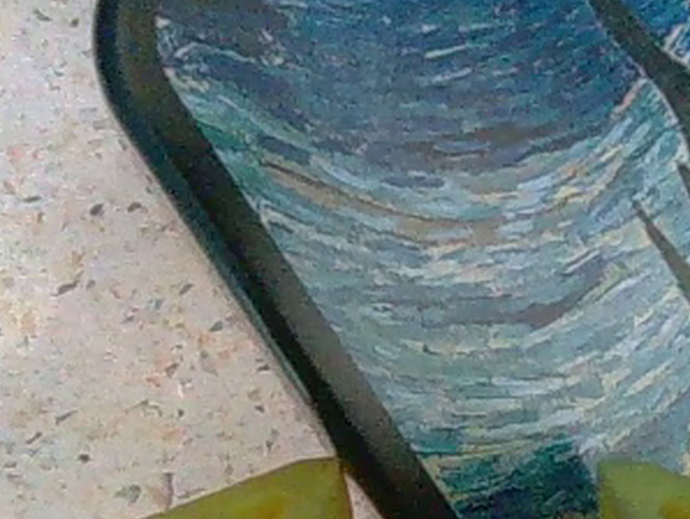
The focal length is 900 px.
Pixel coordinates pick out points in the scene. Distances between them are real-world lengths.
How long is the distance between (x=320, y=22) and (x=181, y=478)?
0.346ft

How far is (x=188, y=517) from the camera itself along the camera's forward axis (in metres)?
0.081

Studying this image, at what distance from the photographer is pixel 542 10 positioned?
0.089m

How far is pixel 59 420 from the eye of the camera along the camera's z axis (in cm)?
16.2

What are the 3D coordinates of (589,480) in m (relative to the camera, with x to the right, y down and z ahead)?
(0.025, 0.022, 0.090)

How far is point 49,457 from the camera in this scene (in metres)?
0.162

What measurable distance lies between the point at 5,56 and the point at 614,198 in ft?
0.370

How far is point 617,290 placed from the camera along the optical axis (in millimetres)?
90

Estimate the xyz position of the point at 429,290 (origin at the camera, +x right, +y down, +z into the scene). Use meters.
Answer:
(0.008, 0.003, 0.087)

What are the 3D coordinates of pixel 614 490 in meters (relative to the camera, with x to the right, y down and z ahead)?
(0.025, 0.022, 0.084)

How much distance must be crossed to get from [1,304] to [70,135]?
0.100ft

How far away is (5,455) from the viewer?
0.161 m

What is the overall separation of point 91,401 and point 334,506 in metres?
0.088

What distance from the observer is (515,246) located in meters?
0.089

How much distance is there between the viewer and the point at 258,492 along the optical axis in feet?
0.280

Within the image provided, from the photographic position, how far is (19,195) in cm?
16.0
